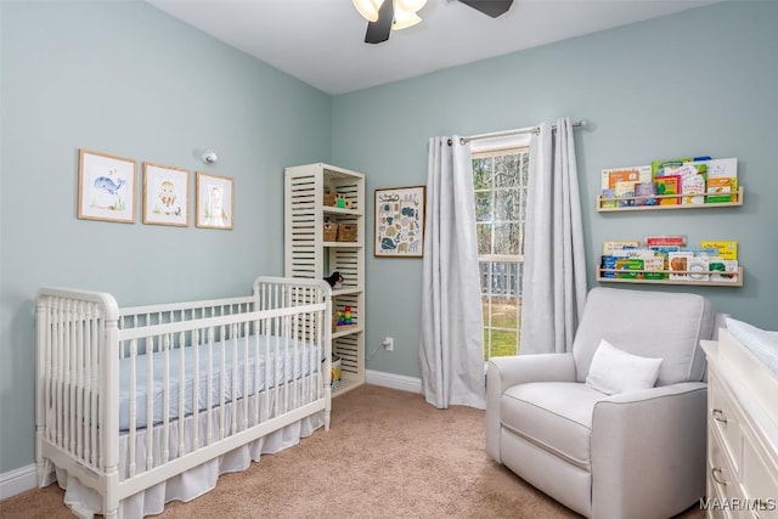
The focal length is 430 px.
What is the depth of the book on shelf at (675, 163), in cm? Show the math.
Edges: (651, 174), (710, 156)
Actual size ≈ 36.4 cm
Apparent size = √((710 − 651)² + (174 − 156)²) = 62 px
Depth = focal length × actual size / apparent size = 430 × 36.4 / 62 = 252.5 cm
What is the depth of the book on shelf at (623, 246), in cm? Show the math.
Edges: (602, 246), (640, 246)
Actual size ≈ 24.3 cm
Apparent size = 640 − 602 = 38 px
Depth = focal length × actual size / apparent size = 430 × 24.3 / 38 = 275.0 cm
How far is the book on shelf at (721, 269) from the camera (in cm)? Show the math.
Edges: (708, 266), (738, 266)
Actual size ≈ 16.7 cm
Apparent size = 738 − 708 = 30 px
Depth = focal length × actual size / apparent size = 430 × 16.7 / 30 = 239.4 cm
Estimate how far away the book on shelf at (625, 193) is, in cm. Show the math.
Edges: (625, 180), (625, 206)
Actual size ≈ 16.0 cm
Apparent size = 206 − 180 = 26 px
Depth = focal length × actual size / apparent size = 430 × 16.0 / 26 = 264.6 cm
